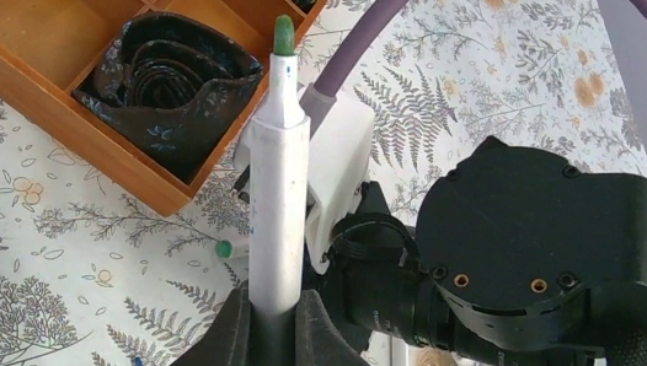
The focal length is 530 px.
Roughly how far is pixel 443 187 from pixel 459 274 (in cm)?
3.1

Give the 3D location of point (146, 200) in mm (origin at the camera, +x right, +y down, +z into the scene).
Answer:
(-113, 11, 331)

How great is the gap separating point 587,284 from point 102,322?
0.26 metres

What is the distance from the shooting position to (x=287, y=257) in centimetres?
11.7

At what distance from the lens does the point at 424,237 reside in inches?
6.93

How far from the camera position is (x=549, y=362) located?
217mm

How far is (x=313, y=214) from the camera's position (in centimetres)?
21.5

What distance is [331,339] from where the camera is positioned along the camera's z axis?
0.10m

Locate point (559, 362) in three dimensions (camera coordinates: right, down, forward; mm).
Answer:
(95, 73, 215)

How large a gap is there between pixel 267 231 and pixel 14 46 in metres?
0.28

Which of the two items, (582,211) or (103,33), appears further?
(103,33)

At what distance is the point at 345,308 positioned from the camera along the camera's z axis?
0.26m

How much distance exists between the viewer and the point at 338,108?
0.707 feet

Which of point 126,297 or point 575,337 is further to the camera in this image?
point 126,297

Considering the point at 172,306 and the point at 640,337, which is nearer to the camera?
the point at 640,337

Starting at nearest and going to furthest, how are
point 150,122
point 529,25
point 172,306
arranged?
1. point 150,122
2. point 172,306
3. point 529,25

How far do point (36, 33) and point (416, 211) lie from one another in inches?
12.77

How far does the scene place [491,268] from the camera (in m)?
0.17

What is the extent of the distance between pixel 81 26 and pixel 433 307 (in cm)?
28.1

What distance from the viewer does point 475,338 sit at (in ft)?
0.74

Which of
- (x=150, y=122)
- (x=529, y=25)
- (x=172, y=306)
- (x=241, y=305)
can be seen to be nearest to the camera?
(x=241, y=305)

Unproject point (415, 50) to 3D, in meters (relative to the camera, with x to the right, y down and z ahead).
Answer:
(0.087, -0.127, 0.535)

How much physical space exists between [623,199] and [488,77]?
0.46m
